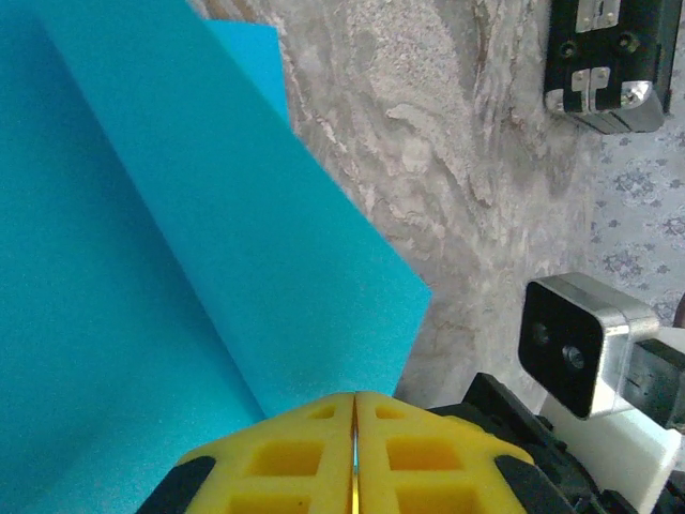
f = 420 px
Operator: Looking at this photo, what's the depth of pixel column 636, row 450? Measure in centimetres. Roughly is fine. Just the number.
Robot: 15
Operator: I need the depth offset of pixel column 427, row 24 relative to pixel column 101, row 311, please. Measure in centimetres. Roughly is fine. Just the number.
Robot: 9
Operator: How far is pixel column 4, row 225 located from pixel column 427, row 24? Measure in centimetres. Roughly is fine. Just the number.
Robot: 16
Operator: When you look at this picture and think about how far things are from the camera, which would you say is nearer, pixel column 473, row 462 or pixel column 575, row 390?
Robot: pixel column 473, row 462
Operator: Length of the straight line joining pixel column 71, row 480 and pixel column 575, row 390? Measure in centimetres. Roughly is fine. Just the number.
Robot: 15
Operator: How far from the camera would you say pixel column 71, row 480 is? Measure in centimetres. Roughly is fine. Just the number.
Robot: 8
